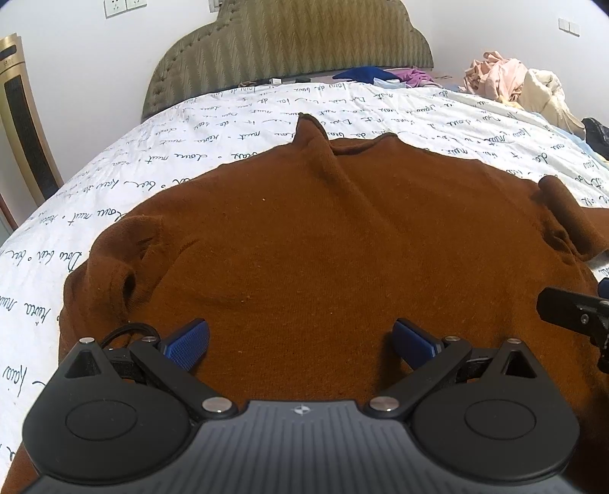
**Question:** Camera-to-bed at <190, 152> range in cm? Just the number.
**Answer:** 36.5

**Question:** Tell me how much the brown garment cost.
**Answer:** The photo can't show what the brown garment cost, so I can't tell.

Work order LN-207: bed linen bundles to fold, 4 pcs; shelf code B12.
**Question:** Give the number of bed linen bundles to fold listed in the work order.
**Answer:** 4 pcs

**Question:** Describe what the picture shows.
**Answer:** A brown garment is spread out on a bed with a white sheet printed with black handwriting, seen past an open gripper with blue pads, with a padded headboard and a few heaped cloths behind it.

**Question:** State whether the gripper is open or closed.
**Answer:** It is open.

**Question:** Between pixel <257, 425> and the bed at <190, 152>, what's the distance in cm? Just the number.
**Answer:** 38.9

